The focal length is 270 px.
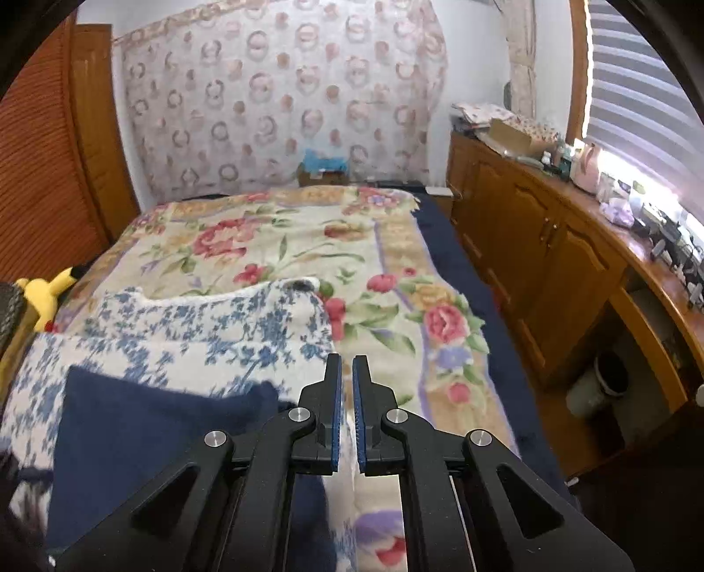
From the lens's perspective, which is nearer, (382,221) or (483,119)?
(382,221)

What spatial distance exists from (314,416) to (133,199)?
96.97 inches

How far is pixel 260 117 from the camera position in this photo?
1.484m

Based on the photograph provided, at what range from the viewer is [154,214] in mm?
1073

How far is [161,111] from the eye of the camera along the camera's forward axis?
129.2 centimetres

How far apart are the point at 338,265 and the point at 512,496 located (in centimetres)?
75.6

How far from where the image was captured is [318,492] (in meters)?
0.144

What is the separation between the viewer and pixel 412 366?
53.3 centimetres

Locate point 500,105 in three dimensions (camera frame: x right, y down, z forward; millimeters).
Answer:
(1151, -1361, 1393)

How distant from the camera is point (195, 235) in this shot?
0.971 metres

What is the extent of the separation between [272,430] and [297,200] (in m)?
1.155

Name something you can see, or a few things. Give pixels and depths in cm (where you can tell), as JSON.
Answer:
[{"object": "floral bedspread", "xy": [281, 246], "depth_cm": 87.5}, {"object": "garment", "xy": [145, 422], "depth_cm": 16.9}, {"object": "wooden cabinet", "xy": [550, 246], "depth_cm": 85.1}, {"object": "patterned curtain", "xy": [281, 97], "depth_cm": 140.8}, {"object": "yellow plush toy", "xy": [44, 295]}]

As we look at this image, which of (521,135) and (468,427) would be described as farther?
(521,135)

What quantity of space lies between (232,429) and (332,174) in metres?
1.650

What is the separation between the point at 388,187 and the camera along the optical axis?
169.8cm

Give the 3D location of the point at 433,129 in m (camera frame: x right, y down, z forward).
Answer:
(0.622, -1.132, 1.578)

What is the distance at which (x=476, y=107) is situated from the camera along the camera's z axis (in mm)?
1276

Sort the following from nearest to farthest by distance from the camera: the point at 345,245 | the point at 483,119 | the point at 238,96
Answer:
the point at 345,245 → the point at 483,119 → the point at 238,96
